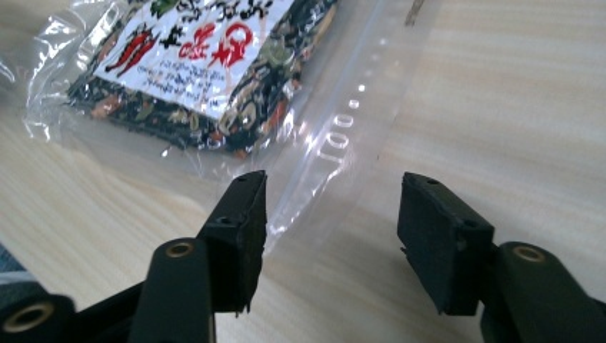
Which lies at a shorter distance from the camera: the point at <290, 296> or the point at <163, 119>?
Answer: the point at <290, 296>
Which one is farther, camera-wise: the point at <240, 76> or the point at <97, 116>?
Answer: the point at <97, 116>
Can you estimate how far the point at <226, 83> is from the point at <240, 76>?
Answer: 8mm
In this picture, how far from the camera is the point at <226, 83>?
Answer: 159mm
Is it the case that the point at <165, 252> lies farther from the camera than the point at <493, 40>?
Answer: no
I need the actual distance from the point at <290, 296> to the point at <165, 252>, not the on-screen one.
Answer: 71mm
